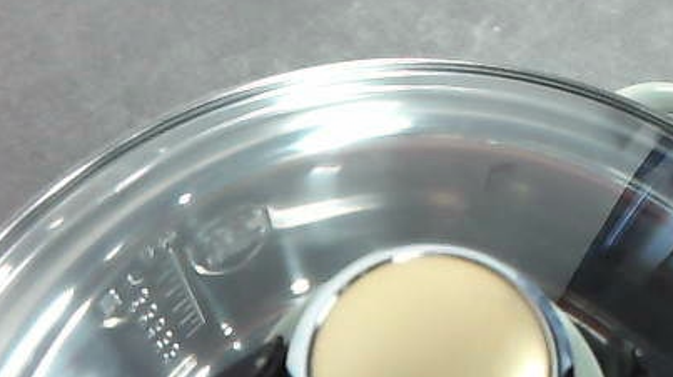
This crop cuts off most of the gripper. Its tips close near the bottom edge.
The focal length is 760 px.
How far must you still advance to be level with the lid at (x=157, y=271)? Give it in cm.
7.6 centimeters more.
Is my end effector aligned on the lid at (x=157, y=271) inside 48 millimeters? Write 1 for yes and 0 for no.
0
